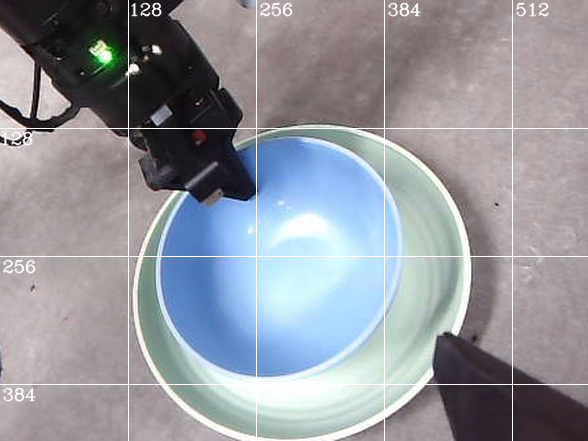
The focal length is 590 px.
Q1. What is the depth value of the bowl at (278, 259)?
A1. 377 millimeters

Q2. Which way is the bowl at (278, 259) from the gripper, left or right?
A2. right

